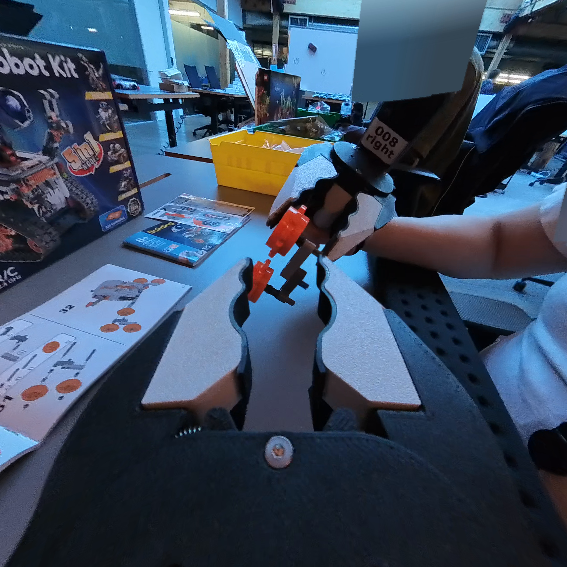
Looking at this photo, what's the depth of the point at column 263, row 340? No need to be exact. Maybe 26 centimetres.
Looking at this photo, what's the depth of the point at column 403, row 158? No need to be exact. Maybe 96 centimetres.
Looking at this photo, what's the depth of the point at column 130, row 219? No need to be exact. Maybe 43 centimetres.
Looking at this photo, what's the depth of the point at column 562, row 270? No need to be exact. Maybe 31 centimetres.
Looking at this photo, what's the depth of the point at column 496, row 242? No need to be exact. Maybe 33 centimetres.
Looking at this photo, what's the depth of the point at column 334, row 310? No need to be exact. Maybe 9 centimetres.
